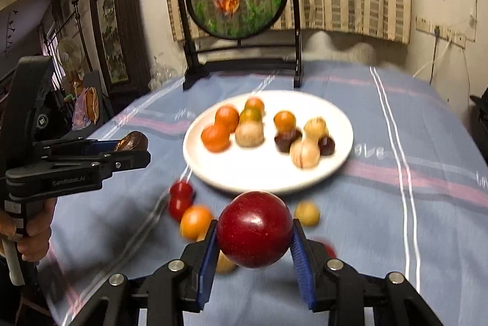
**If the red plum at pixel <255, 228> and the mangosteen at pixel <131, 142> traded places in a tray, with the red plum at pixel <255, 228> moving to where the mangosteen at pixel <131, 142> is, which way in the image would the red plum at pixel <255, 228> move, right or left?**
left

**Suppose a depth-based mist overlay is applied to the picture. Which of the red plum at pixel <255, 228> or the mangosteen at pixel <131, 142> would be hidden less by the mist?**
the red plum

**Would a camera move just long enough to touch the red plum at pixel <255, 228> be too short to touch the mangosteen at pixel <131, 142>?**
yes

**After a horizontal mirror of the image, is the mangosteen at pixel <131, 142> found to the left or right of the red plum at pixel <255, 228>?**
right

